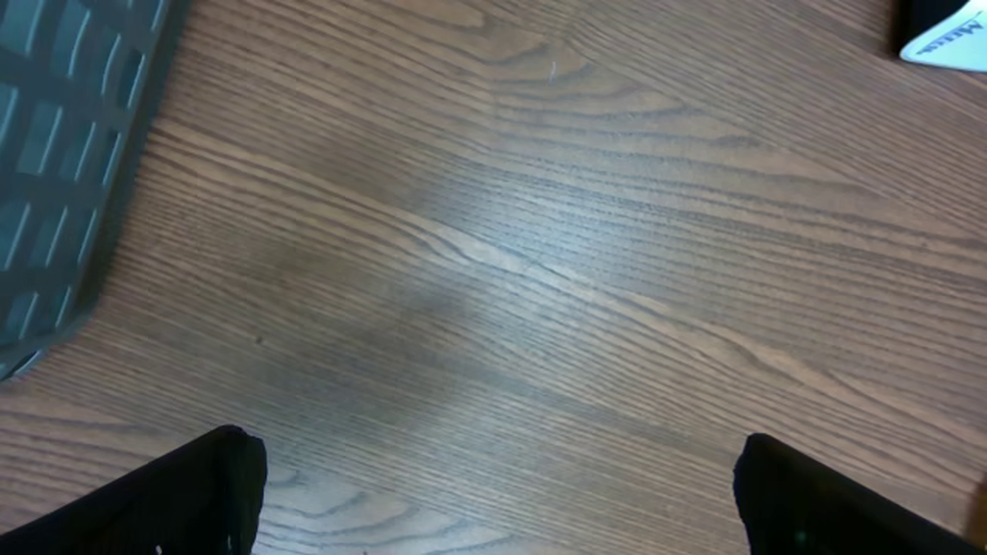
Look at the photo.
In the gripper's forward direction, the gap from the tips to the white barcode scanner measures 251 millimeters.
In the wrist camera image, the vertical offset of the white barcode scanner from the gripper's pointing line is 79 millimeters up.
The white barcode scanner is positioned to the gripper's right.
